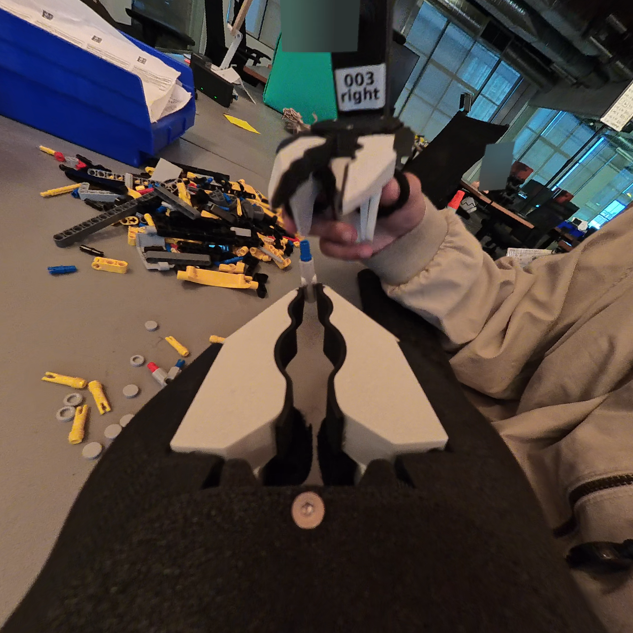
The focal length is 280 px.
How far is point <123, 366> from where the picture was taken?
18.2 centimeters
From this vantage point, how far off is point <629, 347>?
23.7 centimeters
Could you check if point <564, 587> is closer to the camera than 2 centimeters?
no
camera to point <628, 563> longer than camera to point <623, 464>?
no
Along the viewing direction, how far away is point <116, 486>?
5.6 centimeters
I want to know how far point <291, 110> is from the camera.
103.7 centimeters
